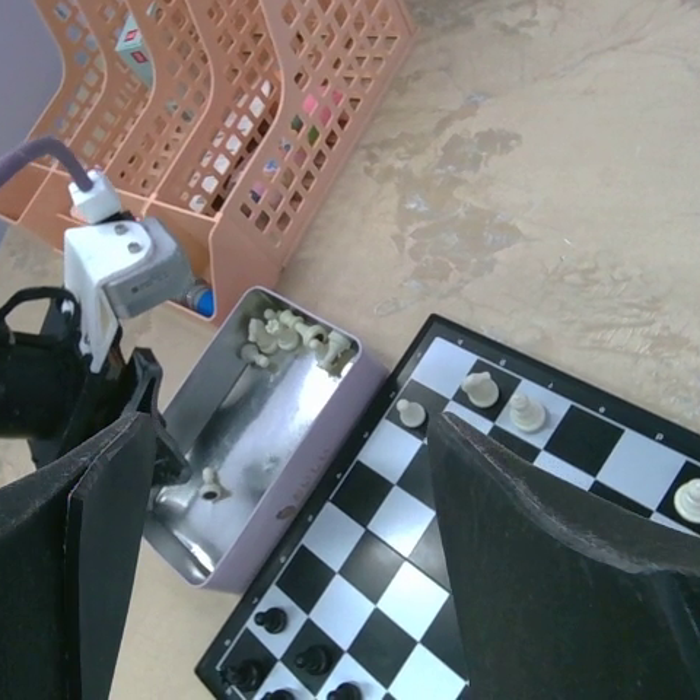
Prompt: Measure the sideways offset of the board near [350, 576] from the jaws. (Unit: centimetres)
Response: Right: 3.4 cm

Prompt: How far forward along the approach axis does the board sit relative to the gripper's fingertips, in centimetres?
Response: Approximately 5.5 cm

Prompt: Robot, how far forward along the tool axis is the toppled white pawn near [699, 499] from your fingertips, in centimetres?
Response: Approximately 5.7 cm

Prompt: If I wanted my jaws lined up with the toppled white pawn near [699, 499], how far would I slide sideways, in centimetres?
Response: Right: 19.8 cm

